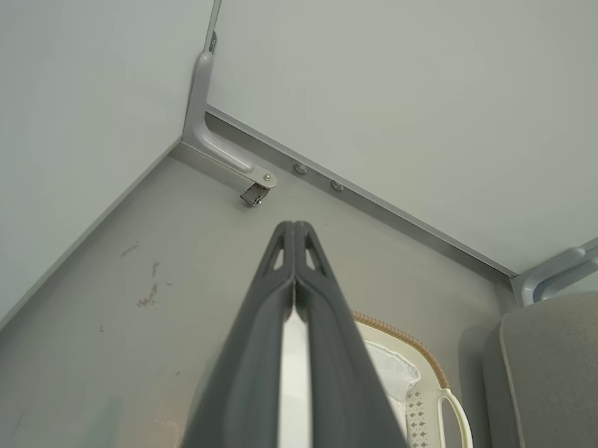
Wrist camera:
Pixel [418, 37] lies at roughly 49.1 centimetres from the camera.
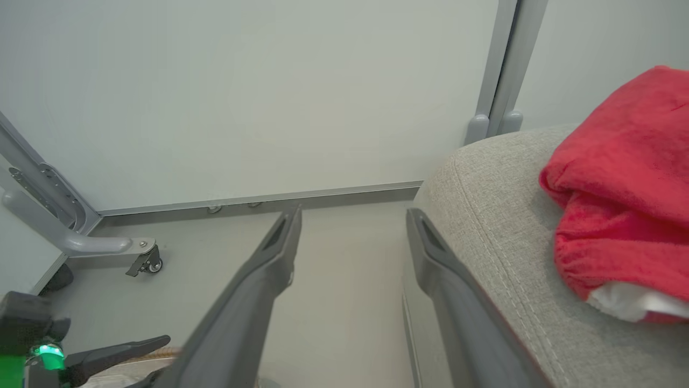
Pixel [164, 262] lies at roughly 62.2 centimetres from the camera.
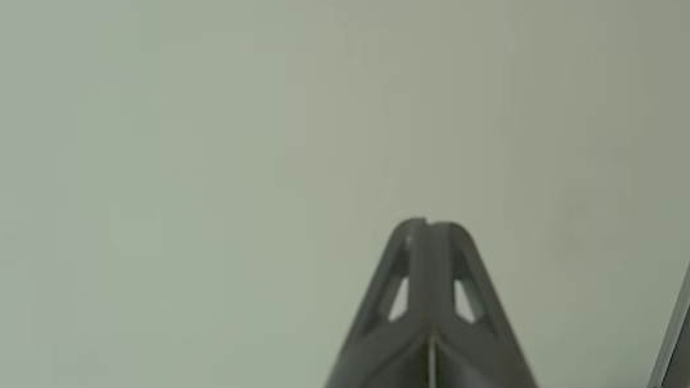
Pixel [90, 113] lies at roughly 65.5 centimetres from the camera.
